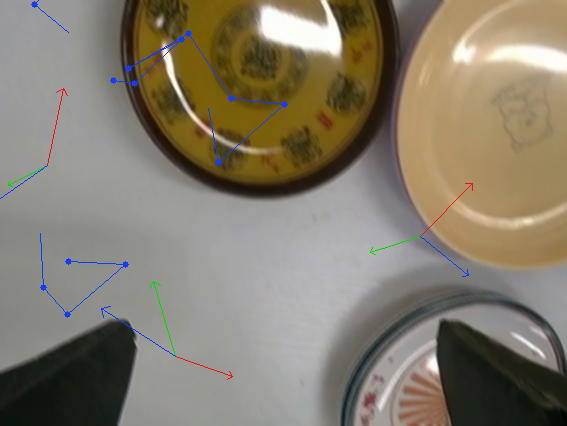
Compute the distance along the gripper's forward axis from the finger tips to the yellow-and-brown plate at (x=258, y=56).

about 19.6 cm

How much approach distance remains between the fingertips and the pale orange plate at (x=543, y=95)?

about 23.0 cm

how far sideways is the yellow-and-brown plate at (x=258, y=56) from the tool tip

left by 1.8 cm

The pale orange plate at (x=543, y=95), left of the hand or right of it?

right

